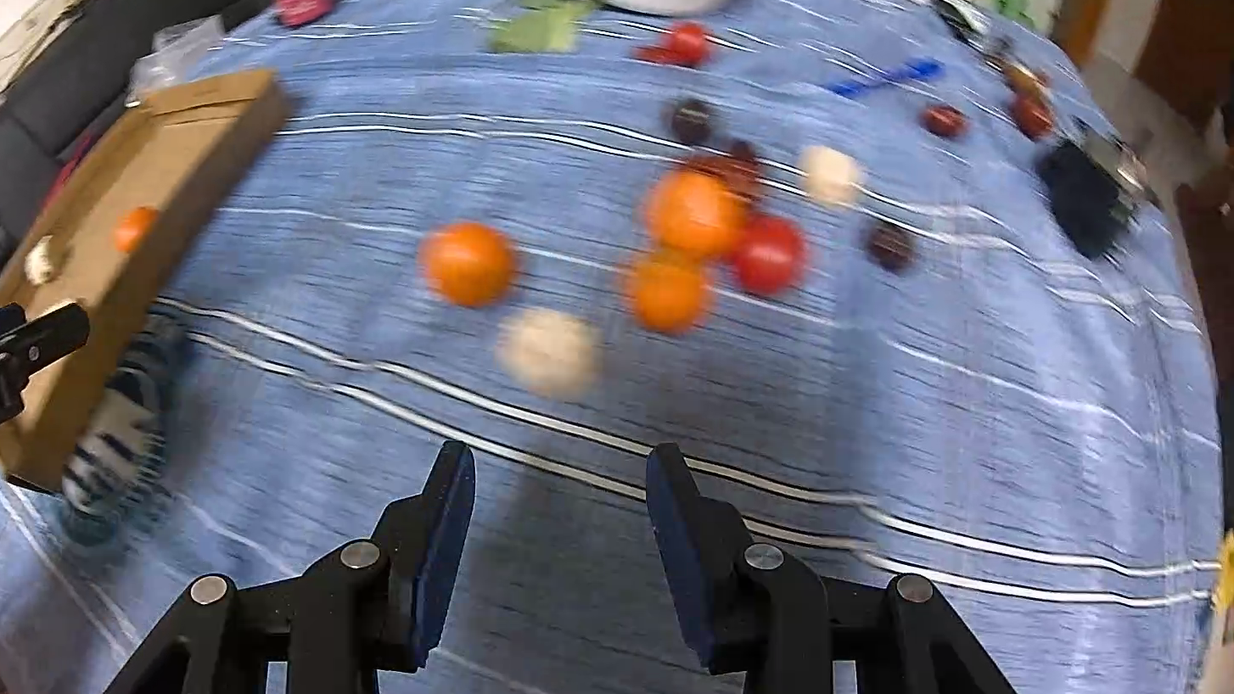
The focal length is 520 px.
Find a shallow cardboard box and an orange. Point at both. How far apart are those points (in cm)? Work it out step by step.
Shallow cardboard box: pixel (189, 142), depth ≈ 32.5 cm
Orange: pixel (468, 260), depth ≈ 18.7 cm
Offset across the image ≈ 29.0 cm
Depth offset = 32.5 − 18.7 = 13.8 cm
Straight-line distance = √(offset across the image² + depth offset²) = √(29.0² + 13.8²) = 32.1 cm
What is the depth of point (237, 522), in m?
0.16
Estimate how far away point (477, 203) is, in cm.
23.7
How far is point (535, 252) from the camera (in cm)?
21.7
